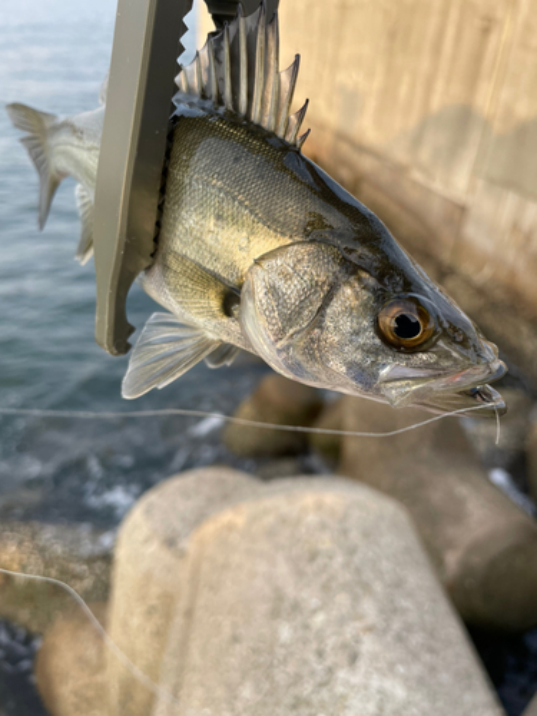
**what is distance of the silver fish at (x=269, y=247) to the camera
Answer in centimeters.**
Roughly 25.9cm.

